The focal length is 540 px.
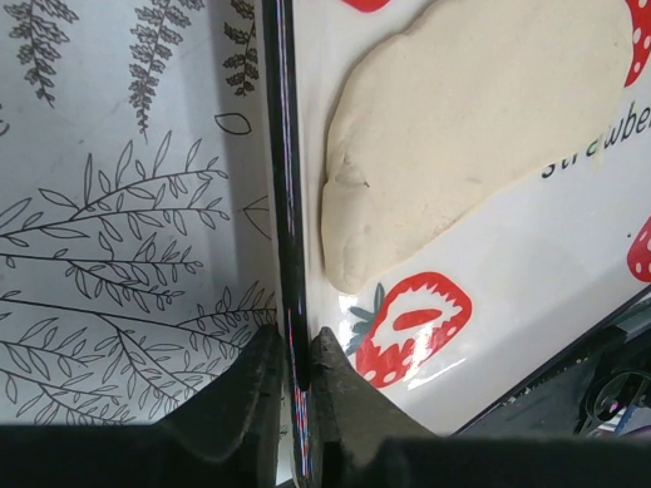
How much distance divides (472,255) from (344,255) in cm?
6.6

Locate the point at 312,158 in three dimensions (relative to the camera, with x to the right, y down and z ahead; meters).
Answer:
(-0.003, -0.020, 0.131)

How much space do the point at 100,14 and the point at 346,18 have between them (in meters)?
0.053

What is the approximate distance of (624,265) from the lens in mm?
286

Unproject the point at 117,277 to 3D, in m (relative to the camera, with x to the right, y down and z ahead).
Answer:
(-0.045, 0.007, 0.113)

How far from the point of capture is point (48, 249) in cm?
10.1

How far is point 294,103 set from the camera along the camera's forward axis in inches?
4.60

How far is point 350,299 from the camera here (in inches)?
6.36

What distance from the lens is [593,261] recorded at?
262 mm

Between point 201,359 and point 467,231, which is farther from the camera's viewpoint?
point 467,231

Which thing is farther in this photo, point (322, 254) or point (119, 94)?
point (322, 254)

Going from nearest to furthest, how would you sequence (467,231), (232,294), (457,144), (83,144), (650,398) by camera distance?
(83,144) → (232,294) → (457,144) → (467,231) → (650,398)

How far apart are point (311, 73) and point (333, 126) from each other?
0.014 metres

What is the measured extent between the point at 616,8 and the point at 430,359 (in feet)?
0.444

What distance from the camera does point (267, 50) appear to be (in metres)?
0.111

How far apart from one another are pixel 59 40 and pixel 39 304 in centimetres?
5.0

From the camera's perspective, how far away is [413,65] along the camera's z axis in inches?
5.33

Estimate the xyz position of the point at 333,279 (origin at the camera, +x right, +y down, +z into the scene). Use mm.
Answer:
(2, 10, 151)

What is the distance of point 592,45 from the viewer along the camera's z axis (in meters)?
0.183

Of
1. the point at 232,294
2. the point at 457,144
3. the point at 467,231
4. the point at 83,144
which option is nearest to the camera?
the point at 83,144

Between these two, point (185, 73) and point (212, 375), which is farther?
point (212, 375)

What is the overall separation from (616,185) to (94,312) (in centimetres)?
22.4

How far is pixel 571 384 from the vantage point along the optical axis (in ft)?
1.124
